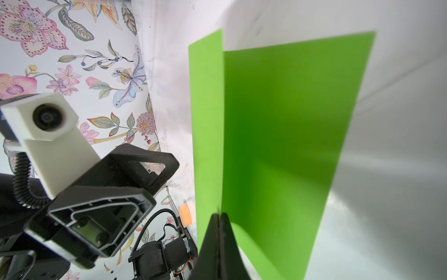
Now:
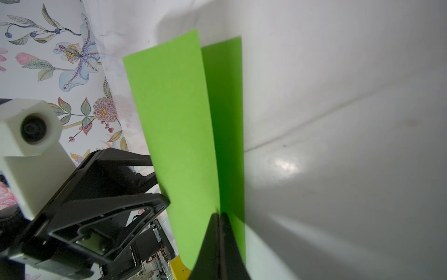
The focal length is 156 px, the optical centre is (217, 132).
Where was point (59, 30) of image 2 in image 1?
[118, 58]
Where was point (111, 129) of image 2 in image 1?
[149, 141]
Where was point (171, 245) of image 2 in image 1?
hidden
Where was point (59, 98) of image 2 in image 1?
[112, 113]
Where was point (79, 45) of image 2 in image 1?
[130, 70]
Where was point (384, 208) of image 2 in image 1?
out of view
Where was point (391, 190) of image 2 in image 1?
out of view
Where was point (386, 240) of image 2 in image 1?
out of view
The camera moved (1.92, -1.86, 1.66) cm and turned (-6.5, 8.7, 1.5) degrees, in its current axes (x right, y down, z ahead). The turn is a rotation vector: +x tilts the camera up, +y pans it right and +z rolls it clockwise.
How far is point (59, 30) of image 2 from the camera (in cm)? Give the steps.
Same point in image 1: (118, 58)
Lens distortion: small, but non-square pixels can throw off triangulation
Depth by eye ≈ 48.8 cm
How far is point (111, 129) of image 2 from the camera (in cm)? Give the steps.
Same point in image 1: (149, 141)
Lens distortion: small
With the camera's turn undone = (149, 141) rotated by (6.5, -8.7, -1.5) degrees = (119, 126)
Shift in x = 119 - 111 = 8 px, too small to triangulate
Depth by eye ≈ 61.3 cm
